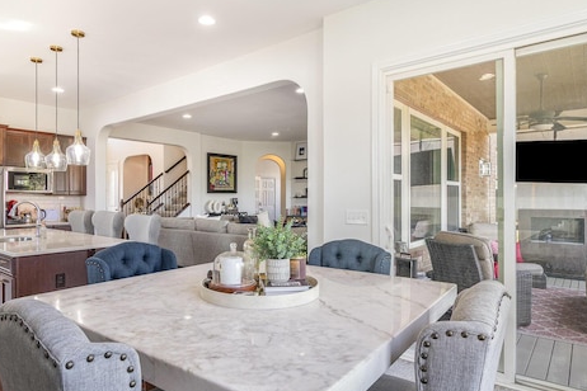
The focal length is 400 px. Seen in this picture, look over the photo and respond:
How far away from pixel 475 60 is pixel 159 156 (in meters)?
10.0

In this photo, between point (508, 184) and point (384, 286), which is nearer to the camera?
point (384, 286)

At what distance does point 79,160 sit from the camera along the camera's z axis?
4053 mm

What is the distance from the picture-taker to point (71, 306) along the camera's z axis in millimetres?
1506

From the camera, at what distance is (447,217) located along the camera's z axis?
333 cm

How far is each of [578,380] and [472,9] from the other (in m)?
2.56

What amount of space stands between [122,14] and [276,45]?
1.53 m

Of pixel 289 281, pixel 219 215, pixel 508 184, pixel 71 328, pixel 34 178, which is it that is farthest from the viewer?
pixel 219 215

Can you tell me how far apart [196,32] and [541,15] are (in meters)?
2.85

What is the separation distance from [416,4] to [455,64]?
0.58 m

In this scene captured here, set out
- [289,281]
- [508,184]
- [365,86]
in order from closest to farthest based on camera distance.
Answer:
[289,281] < [508,184] < [365,86]

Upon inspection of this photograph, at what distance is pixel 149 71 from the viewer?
508cm

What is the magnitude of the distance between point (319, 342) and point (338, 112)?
8.88ft

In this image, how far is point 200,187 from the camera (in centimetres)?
949

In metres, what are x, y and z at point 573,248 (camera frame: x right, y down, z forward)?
(1.81, 0.35, 2.72)

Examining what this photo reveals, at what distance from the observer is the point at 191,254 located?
6497mm

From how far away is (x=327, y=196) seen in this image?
3.66m

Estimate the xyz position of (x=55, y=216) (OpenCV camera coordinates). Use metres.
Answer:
(-4.21, 0.37, 6.82)

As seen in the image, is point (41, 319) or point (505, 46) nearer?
point (41, 319)

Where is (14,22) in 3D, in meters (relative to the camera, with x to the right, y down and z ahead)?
(-2.55, -1.58, 3.59)

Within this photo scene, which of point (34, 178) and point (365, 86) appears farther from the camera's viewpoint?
point (34, 178)

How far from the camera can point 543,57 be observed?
2.79 meters

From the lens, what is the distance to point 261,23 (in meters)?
3.80
